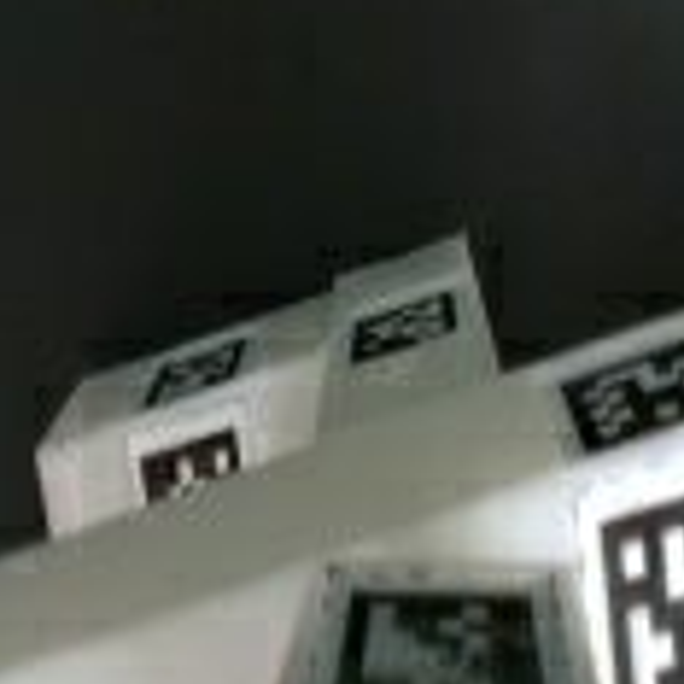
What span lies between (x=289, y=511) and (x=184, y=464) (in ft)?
0.200

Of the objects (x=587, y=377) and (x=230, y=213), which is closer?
(x=587, y=377)

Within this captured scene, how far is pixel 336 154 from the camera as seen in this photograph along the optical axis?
207 mm

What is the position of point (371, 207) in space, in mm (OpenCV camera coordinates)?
(7, -17, 208)

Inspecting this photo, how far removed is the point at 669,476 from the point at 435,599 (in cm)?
3.5

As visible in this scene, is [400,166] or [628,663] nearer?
[628,663]

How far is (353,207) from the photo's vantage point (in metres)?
0.208

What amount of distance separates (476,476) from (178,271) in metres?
0.113

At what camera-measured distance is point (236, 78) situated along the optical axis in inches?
8.11

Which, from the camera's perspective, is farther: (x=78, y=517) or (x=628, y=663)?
(x=78, y=517)

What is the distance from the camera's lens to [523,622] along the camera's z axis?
0.087 m

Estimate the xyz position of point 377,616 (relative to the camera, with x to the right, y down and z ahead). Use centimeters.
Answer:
(0.3, 1.5, 8.9)

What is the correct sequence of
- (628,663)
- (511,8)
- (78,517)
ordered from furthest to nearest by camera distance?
(511,8)
(78,517)
(628,663)

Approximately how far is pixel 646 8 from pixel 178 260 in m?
0.109

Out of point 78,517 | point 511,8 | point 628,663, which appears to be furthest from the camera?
point 511,8

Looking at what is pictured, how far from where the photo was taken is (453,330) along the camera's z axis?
0.163 metres

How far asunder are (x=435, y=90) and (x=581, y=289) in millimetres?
42

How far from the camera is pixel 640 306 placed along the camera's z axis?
0.684 feet

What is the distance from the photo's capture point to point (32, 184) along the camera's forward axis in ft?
0.690

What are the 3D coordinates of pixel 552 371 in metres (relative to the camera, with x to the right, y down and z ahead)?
(0.031, 0.002, 0.133)

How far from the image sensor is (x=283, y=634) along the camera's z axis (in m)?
0.114

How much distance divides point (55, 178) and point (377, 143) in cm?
7.2

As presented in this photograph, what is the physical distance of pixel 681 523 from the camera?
109 millimetres
